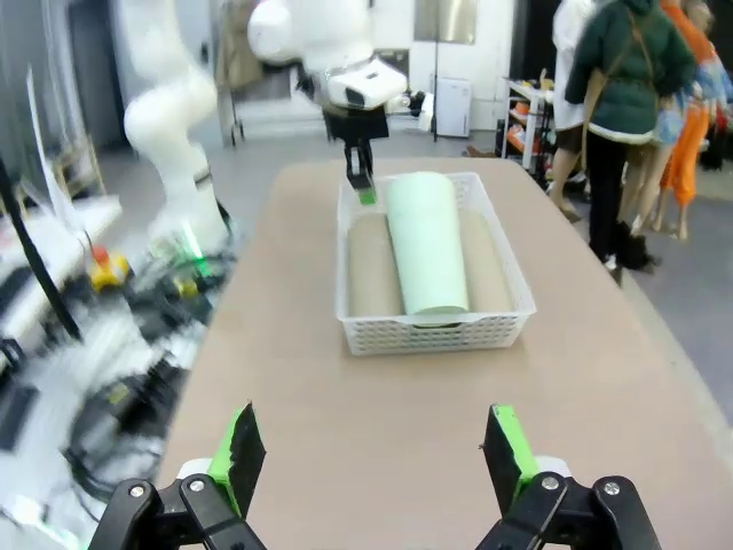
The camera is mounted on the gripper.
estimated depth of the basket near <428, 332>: 0.44 m.
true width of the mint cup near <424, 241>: 0.07 m.
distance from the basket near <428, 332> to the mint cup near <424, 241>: 0.10 m.
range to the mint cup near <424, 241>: 0.42 m.
